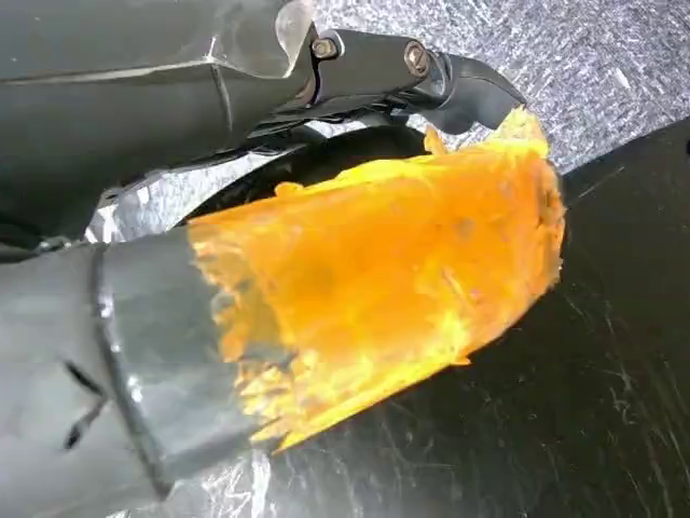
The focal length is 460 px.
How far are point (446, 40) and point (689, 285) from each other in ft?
1.930

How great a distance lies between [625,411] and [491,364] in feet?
0.096

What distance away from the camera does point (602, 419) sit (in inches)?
3.32

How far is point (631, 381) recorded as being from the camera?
88 mm

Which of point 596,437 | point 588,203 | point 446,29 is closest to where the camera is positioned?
point 596,437

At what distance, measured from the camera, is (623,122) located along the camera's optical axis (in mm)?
489

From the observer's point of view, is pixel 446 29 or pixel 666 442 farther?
pixel 446 29

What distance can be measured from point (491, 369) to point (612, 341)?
1.16 inches

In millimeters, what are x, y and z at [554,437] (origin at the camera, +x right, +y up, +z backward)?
(39, -33, -82)

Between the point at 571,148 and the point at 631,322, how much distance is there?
50.2 cm

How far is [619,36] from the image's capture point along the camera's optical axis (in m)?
0.479

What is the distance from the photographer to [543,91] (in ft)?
1.766

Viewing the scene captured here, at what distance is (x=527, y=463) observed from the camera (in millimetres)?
79

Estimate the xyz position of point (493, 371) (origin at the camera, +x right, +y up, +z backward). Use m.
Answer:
(0.028, -0.021, -0.085)

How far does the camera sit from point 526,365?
87 mm

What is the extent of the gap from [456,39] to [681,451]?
0.615m

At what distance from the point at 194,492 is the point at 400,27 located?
67.8 cm

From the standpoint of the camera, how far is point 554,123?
536 mm

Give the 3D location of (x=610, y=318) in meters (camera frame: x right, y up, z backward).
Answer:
(0.057, -0.013, -0.094)

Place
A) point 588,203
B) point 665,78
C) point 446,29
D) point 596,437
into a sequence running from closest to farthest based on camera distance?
point 596,437 → point 588,203 → point 665,78 → point 446,29

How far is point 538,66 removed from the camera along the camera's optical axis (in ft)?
1.767

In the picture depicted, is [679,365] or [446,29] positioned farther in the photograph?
[446,29]
